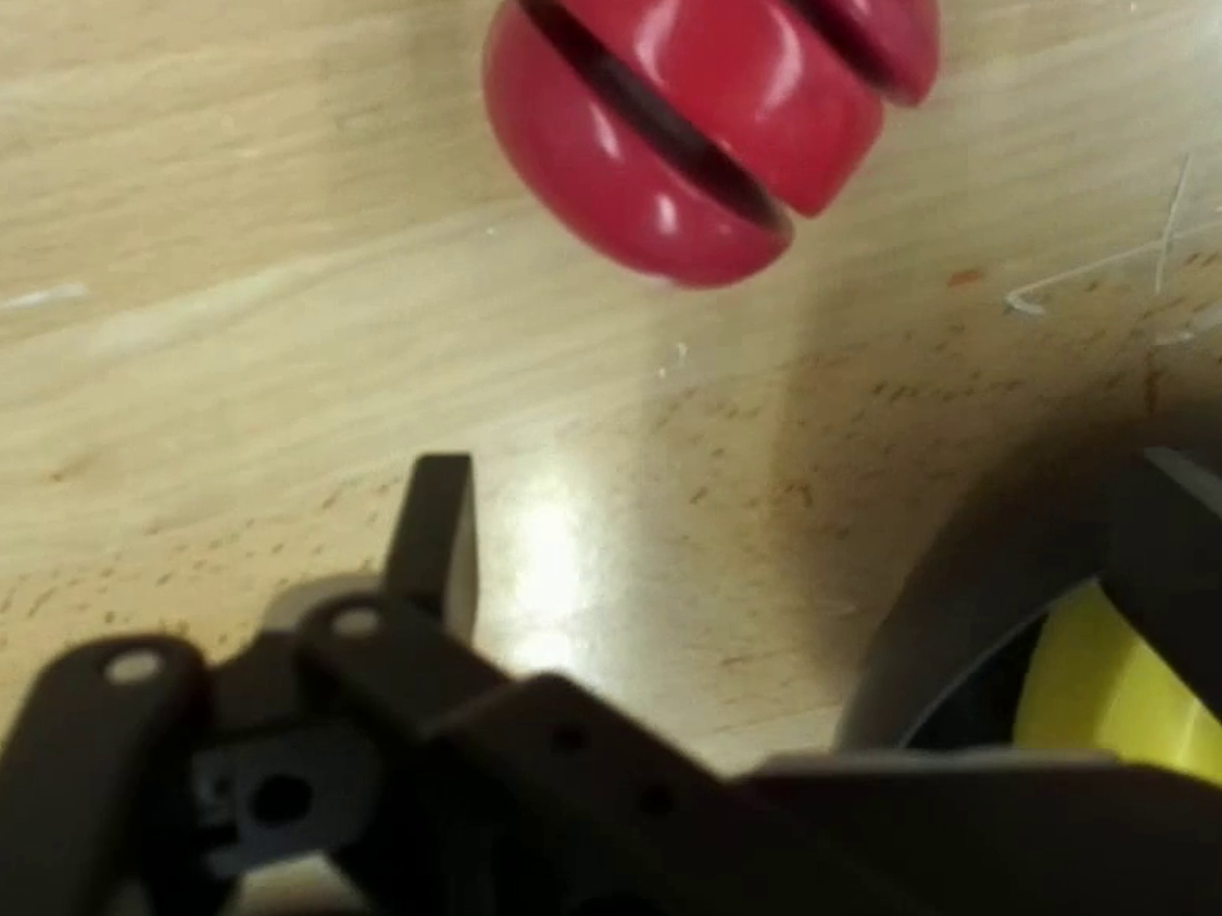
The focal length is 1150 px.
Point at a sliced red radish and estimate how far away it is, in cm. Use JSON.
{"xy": [711, 69], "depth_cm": 13.5}
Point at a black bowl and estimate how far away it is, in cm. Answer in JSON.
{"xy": [962, 584], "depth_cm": 19.6}
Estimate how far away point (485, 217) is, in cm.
19.1
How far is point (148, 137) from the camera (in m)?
0.183
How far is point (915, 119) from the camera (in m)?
0.185
